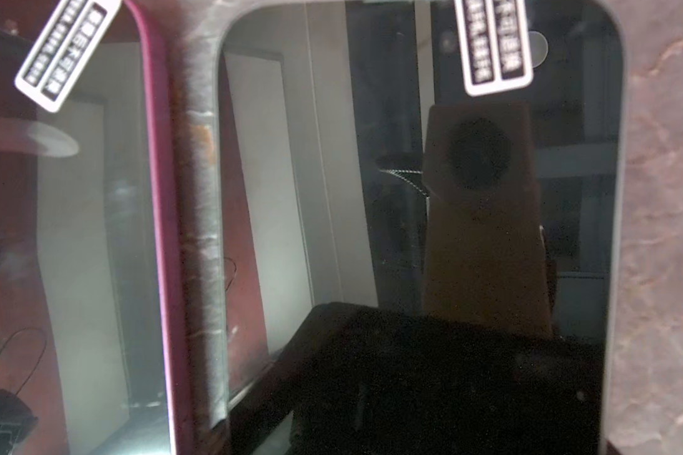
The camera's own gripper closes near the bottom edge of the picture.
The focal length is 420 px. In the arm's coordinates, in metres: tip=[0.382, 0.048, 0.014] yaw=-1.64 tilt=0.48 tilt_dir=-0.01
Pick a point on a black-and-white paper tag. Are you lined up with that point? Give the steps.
Black-and-white paper tag: at (70, 37)
Where the gripper would land: (390, 436)
Error right in the picture ~ -0.063 m
Error up in the picture ~ 0.083 m
Picture right, in the arm's axes = (cos(yaw), sin(yaw)) = (cos(-1.64), sin(-1.64)) = (-0.069, -0.998)
Picture up, in the arm's axes = (-sin(yaw), cos(yaw)) = (0.998, -0.069)
Move = error right * picture right + error up * picture up = -0.063 * (-0.069, -0.998) + 0.083 * (0.998, -0.069) = (0.087, 0.057) m
New position = tip + move = (0.382, 0.048) + (0.087, 0.057) = (0.469, 0.105) m
Length of the move = sqrt(0.087**2 + 0.057**2) = 0.104 m
Lined up (within 0.02 m)? 0.104 >= 0.02, so no
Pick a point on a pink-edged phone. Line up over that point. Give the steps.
Pink-edged phone: at (4, 208)
Where the gripper would land: (390, 436)
Error right in the picture ~ -0.079 m
Error up in the picture ~ 0.051 m
Picture right, in the arm's axes = (cos(yaw), sin(yaw)) = (cos(-1.64), sin(-1.64)) = (-0.069, -0.998)
Picture up, in the arm's axes = (-sin(yaw), cos(yaw)) = (0.998, -0.069)
Move = error right * picture right + error up * picture up = -0.079 * (-0.069, -0.998) + 0.051 * (0.998, -0.069) = (0.056, 0.075) m
New position = tip + move = (0.382, 0.048) + (0.056, 0.075) = (0.438, 0.123) m
Length of the move = sqrt(0.056**2 + 0.075**2) = 0.094 m
Lined up before the move (within 0.02 m)? 0.094 >= 0.02, so no
